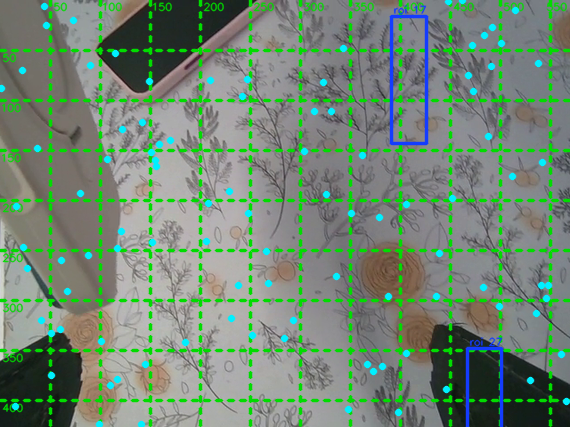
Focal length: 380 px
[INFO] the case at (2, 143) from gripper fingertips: 7.4 cm
